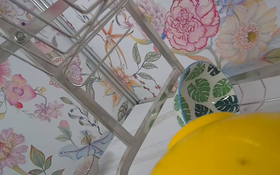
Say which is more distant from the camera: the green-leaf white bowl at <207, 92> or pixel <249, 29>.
pixel <249, 29>
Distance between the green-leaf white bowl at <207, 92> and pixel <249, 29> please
177 mm
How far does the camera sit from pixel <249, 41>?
391 mm
